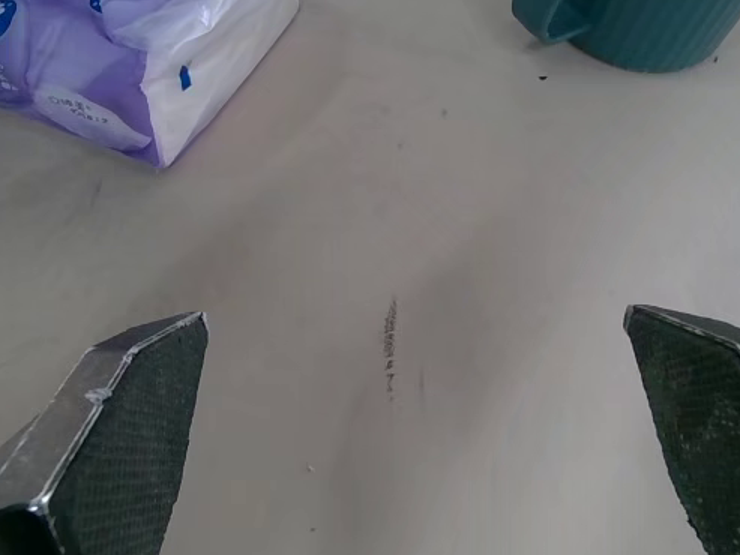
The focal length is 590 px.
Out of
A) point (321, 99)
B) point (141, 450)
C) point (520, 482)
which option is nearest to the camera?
point (141, 450)

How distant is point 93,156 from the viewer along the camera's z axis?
0.650 ft

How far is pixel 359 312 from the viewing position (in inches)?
6.81

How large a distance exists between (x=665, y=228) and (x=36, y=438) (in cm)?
19.3

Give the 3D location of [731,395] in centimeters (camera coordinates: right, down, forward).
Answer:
(4.5, 1.5, 7.4)

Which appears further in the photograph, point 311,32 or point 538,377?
point 311,32

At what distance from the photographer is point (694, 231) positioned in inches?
7.77

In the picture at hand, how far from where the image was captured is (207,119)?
0.673ft

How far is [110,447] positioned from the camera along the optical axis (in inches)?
2.61

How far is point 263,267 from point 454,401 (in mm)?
68

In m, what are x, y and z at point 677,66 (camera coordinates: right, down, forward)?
(0.124, -0.085, 0.237)

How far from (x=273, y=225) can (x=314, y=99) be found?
0.06 meters

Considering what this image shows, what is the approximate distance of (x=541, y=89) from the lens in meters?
0.23

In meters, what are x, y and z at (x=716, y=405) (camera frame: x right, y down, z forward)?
(0.045, 0.017, 0.078)

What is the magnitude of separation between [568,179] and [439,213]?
0.05 meters

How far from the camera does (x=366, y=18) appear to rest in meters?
0.24

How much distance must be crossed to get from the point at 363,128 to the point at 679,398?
0.496 feet

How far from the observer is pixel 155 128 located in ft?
0.58

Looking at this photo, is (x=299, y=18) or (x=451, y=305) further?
(x=299, y=18)

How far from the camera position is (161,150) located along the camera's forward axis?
184mm

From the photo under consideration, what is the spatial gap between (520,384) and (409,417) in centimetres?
3.2

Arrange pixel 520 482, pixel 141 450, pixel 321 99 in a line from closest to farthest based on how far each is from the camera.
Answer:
pixel 141 450, pixel 520 482, pixel 321 99

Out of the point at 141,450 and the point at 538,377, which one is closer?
the point at 141,450
